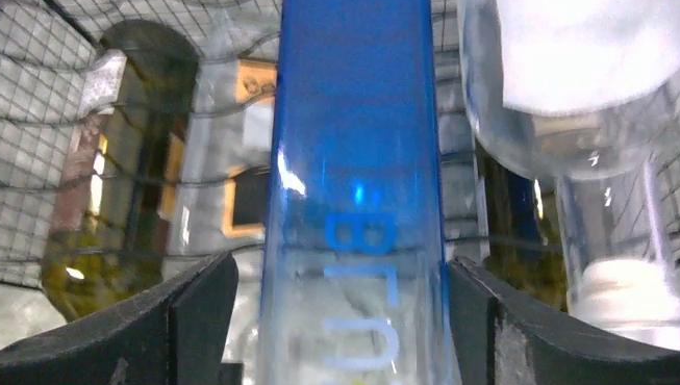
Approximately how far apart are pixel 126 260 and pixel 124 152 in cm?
6.9

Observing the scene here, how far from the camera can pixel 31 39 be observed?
0.310m

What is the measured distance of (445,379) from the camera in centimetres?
12.9

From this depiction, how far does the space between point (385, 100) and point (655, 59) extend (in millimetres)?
93

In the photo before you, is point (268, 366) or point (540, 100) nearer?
point (268, 366)

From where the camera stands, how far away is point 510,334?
8.4 cm

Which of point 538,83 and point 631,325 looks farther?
point 538,83

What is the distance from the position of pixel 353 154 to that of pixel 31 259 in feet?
0.782

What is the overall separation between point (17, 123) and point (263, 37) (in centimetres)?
16.4

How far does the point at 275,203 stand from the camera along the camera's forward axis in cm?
16.4

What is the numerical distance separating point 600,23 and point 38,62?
1.094 ft

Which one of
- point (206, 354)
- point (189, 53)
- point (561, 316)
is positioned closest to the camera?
point (561, 316)

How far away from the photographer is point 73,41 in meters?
0.344

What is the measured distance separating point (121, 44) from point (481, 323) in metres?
0.318

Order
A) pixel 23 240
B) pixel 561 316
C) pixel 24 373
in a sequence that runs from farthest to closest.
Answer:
pixel 23 240, pixel 561 316, pixel 24 373

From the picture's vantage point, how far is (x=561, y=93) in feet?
0.535

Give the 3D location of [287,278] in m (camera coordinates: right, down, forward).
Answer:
(-0.017, 0.029, 0.153)

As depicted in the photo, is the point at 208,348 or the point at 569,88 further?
the point at 569,88

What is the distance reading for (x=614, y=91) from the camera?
0.505ft

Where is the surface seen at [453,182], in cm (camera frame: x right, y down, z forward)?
(8.3, -0.7, 32.6)

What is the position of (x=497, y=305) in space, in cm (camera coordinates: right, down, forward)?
(3.4, 2.4, 9.4)

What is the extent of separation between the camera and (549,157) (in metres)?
0.166

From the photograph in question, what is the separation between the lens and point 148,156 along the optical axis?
301 mm
